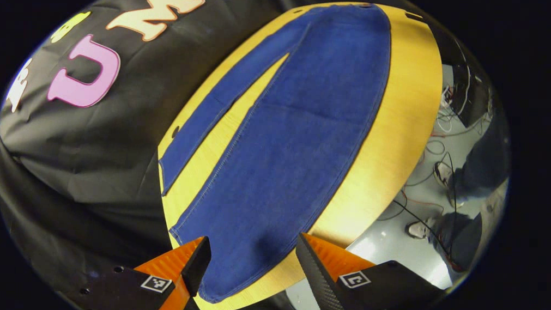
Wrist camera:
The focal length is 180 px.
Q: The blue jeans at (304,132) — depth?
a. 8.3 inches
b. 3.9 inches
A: a. 8.3 inches
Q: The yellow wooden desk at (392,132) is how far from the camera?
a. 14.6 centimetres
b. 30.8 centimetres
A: a. 14.6 centimetres
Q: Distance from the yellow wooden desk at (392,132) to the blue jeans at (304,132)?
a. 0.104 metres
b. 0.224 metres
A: a. 0.104 metres
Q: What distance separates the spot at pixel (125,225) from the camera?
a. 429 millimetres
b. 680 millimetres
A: a. 429 millimetres
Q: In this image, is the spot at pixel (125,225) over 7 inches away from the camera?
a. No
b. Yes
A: b. Yes
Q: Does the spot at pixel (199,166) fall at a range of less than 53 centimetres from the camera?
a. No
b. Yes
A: b. Yes
